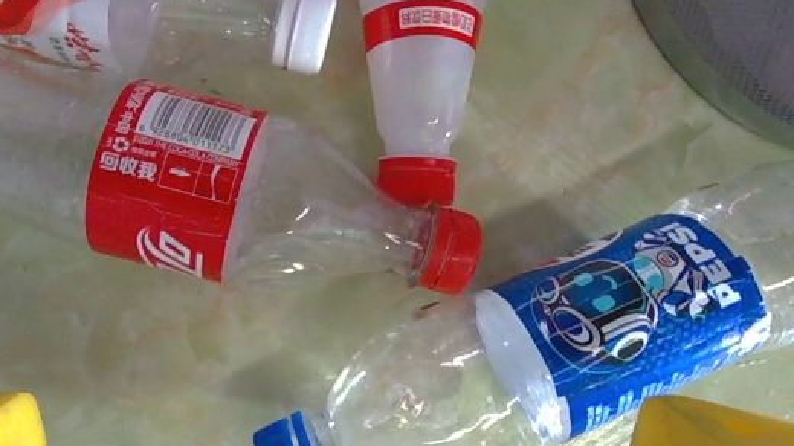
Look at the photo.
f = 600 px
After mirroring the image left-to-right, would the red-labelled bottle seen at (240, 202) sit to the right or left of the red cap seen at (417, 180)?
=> Right
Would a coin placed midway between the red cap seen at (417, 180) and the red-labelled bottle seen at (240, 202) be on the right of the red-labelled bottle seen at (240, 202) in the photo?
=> Yes
